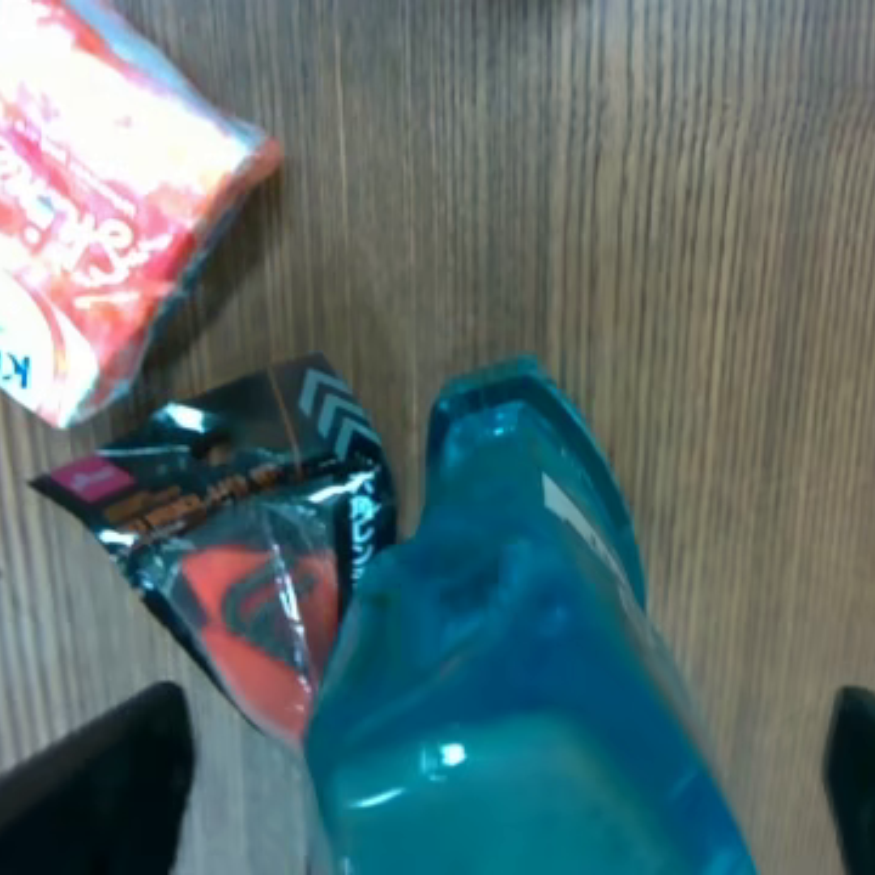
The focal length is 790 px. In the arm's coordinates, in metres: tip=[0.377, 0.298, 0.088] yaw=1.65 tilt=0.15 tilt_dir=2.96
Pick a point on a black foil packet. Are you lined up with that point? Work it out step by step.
Black foil packet: at (234, 506)
Going straight down, the gripper lands at: (496, 466)
Error right in the picture ≈ -0.056 m
Error up in the picture ≈ -0.002 m
Picture right, in the arm's axes = (cos(yaw), sin(yaw)) = (cos(1.65), sin(1.65)) = (-0.079, 0.997)
Picture up, in the arm's axes = (-sin(yaw), cos(yaw)) = (-0.997, -0.079)
Move = error right × picture right + error up × picture up = -0.056 × (-0.079, 0.997) + (-0.002) × (-0.997, -0.079) = (0.006, -0.056) m
Goal = tip + move = (0.377, 0.298) + (0.006, -0.056) = (0.383, 0.242) m
Distance to move = √(0.006² + (-0.056)²) = 0.056 m
Lined up (within 0.02 m)? 0.056 ≥ 0.02, so no
